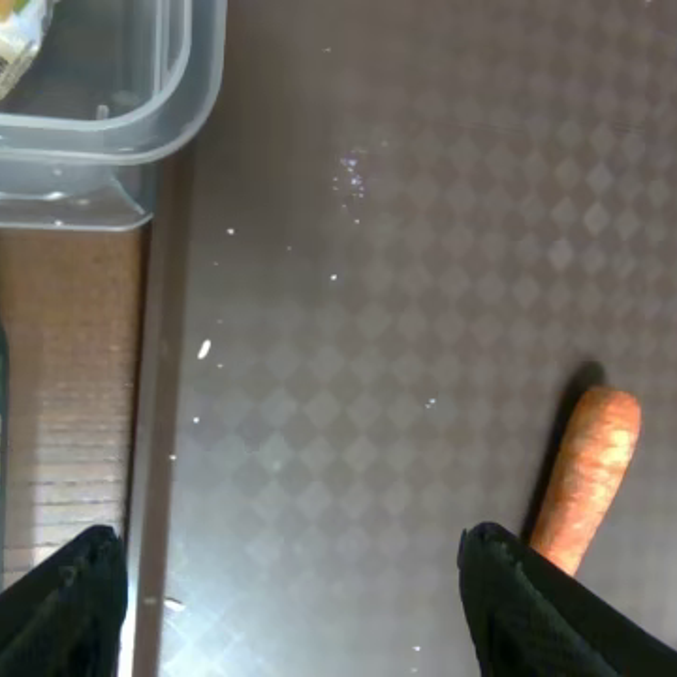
If air were blown at the brown serving tray at x=474, y=222 from the outside inward toward the photo's middle, which way would the brown serving tray at x=474, y=222 be pushed, right or left? Answer in JSON.
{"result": "left"}
Does moving the brown serving tray at x=474, y=222 to the image centre require decreasing its x-coordinate? Answer in JSON.
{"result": "yes"}
